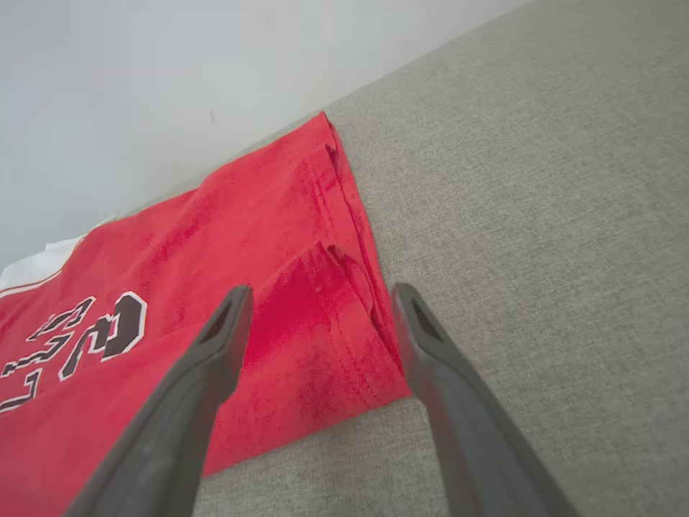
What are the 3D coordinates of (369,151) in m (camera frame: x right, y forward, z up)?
(0.017, 0.245, 0.073)

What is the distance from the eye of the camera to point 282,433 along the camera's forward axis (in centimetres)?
14.0

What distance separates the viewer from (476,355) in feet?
0.434

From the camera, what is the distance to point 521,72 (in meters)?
0.236

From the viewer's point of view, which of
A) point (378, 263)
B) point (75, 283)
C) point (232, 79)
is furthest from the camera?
point (232, 79)

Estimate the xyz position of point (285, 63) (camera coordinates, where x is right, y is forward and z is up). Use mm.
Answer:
(-75, 455, 247)

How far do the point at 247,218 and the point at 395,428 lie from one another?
0.544ft

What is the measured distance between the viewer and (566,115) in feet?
0.635

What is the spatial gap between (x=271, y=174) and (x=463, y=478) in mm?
236

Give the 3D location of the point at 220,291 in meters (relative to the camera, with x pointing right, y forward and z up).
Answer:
(-0.072, 0.200, -0.019)

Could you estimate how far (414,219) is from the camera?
18.7 cm

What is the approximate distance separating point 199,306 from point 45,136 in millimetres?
472

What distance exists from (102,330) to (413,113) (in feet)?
0.852

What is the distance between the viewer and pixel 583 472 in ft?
0.329

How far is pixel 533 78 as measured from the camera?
0.228 meters

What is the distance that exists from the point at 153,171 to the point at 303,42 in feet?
0.938

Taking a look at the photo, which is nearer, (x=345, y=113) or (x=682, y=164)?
(x=682, y=164)

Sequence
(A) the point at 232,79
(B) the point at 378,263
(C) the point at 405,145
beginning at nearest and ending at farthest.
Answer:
(B) the point at 378,263 → (C) the point at 405,145 → (A) the point at 232,79

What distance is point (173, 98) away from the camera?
46.4cm

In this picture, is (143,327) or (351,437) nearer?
(351,437)

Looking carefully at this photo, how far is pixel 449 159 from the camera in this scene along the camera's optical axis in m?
0.206

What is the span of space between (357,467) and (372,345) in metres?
0.046

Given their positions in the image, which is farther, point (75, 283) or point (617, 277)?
point (75, 283)
